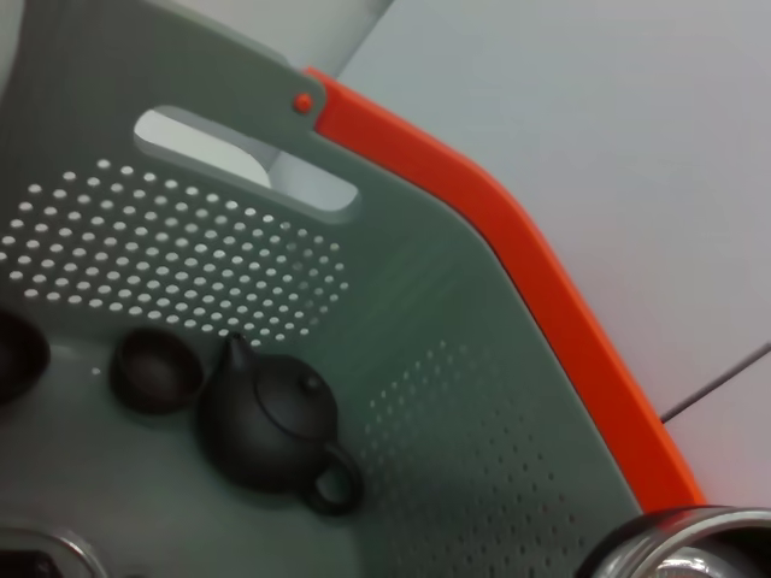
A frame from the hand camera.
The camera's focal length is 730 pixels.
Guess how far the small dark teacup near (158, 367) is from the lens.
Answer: 38.1 centimetres.
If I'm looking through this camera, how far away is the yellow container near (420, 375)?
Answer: I can't spot any yellow container.
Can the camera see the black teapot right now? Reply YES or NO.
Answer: YES.
